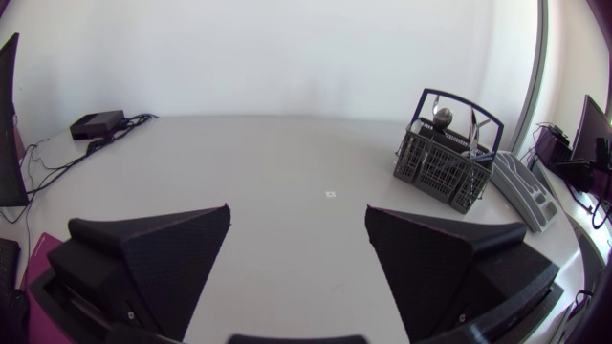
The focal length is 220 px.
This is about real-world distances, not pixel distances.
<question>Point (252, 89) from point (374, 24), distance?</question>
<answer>I get 45.6 cm.</answer>
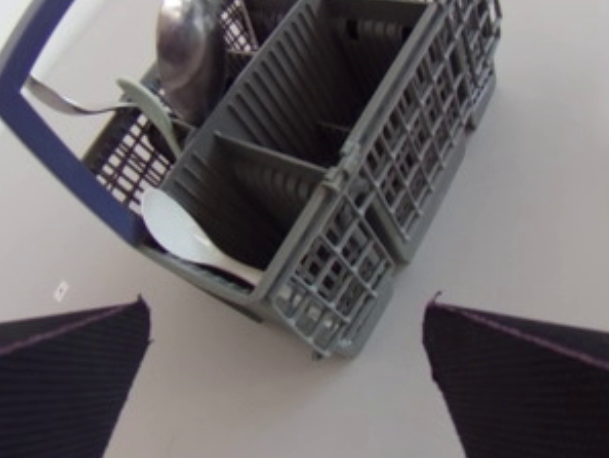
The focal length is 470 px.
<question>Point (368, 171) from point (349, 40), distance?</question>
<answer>I get 10.7 cm.</answer>
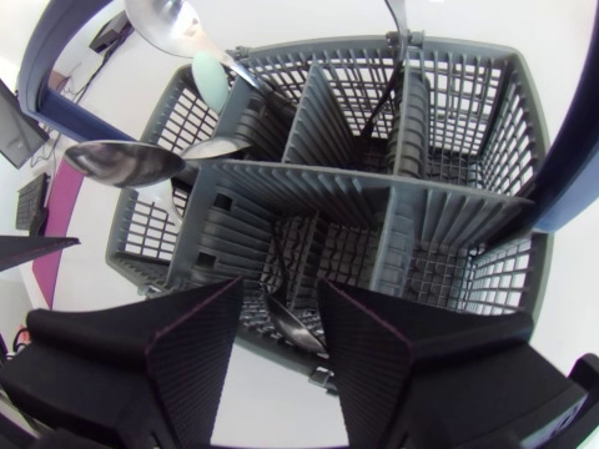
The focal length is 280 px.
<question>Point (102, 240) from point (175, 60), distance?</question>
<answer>I get 33.1 cm.</answer>
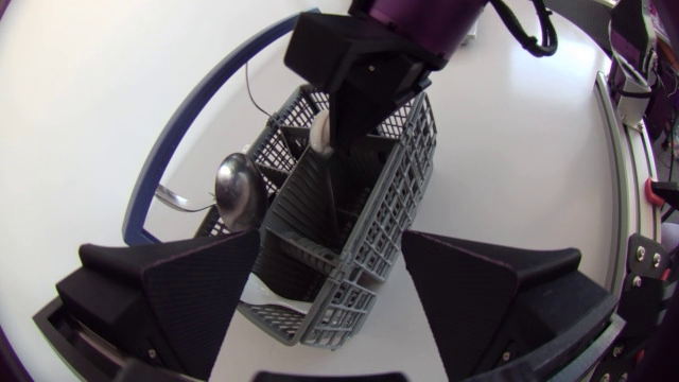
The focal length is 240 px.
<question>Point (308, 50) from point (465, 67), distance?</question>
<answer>I get 39.2 cm.</answer>
